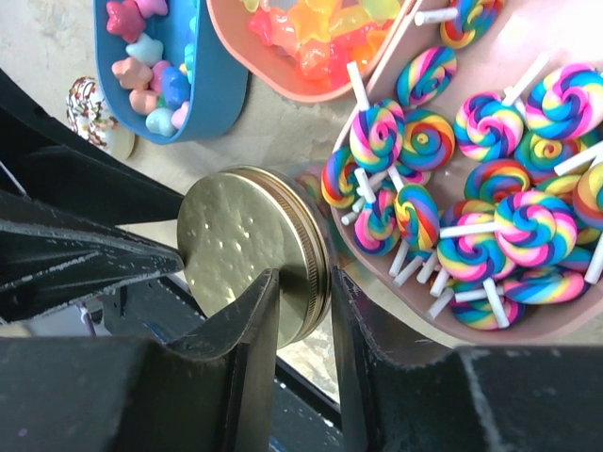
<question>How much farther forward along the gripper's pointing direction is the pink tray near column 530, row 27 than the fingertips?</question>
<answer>5.5 centimetres</answer>
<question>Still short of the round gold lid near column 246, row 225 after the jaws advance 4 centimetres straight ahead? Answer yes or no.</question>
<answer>no</answer>
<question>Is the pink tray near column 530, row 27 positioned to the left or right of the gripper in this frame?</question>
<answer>right</answer>
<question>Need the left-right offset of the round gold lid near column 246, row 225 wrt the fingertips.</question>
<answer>left by 2.5 centimetres</answer>
